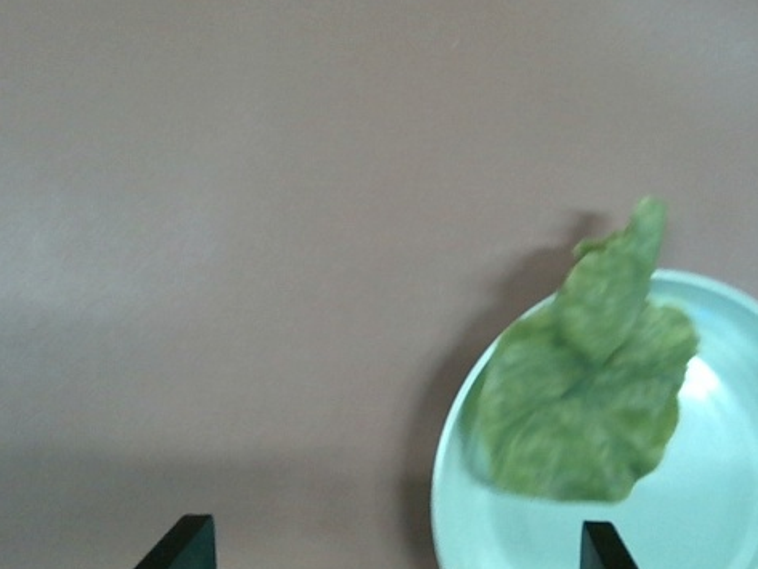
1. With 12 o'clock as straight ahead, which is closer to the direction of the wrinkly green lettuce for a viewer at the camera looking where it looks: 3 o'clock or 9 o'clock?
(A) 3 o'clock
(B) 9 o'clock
A
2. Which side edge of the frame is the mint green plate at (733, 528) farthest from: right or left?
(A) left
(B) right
A
